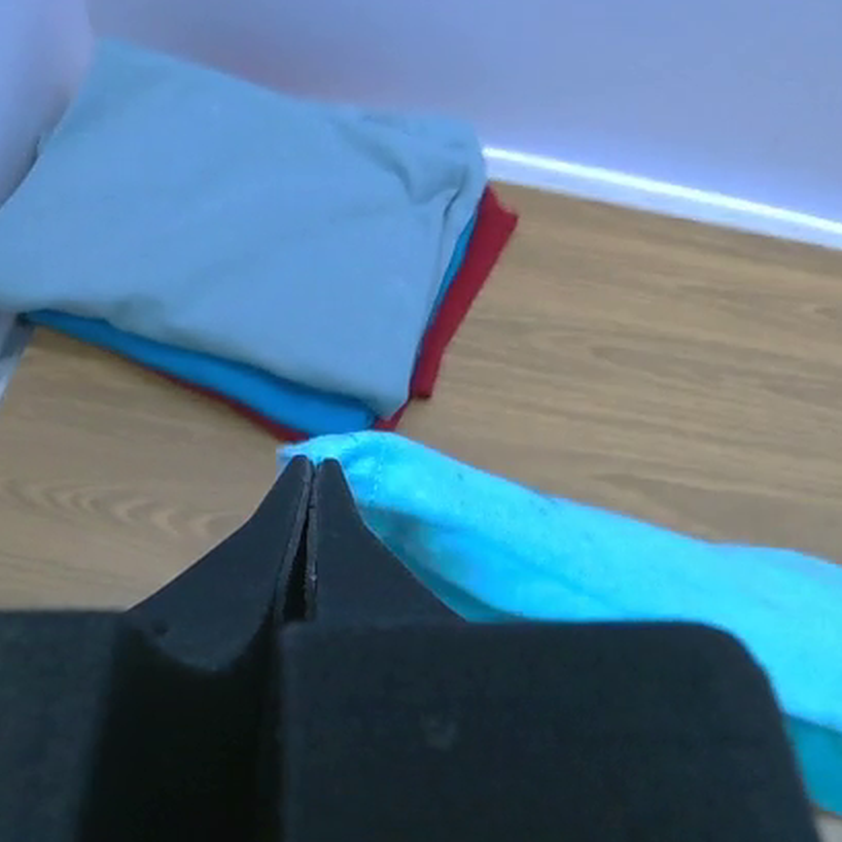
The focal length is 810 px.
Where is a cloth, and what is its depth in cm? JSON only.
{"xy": [202, 211], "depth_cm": 48.4}
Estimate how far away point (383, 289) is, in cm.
47.4
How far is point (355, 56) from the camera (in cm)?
58.7
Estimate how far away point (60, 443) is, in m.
0.466
